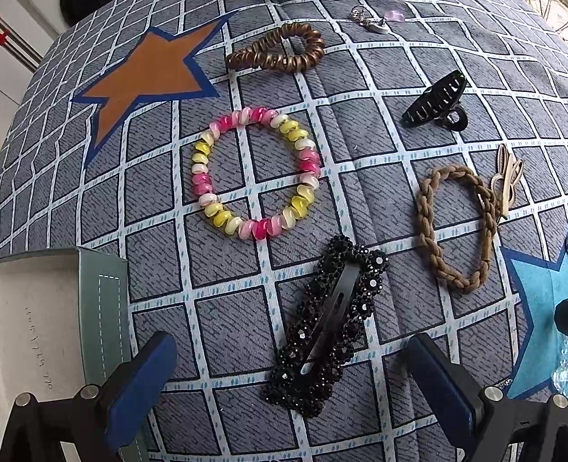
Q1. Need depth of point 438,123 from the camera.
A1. 13.0 centimeters

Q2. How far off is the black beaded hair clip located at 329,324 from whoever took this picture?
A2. 10.8 centimeters

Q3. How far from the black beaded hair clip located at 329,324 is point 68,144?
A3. 23.0 centimeters

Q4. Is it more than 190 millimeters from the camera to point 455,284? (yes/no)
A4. No

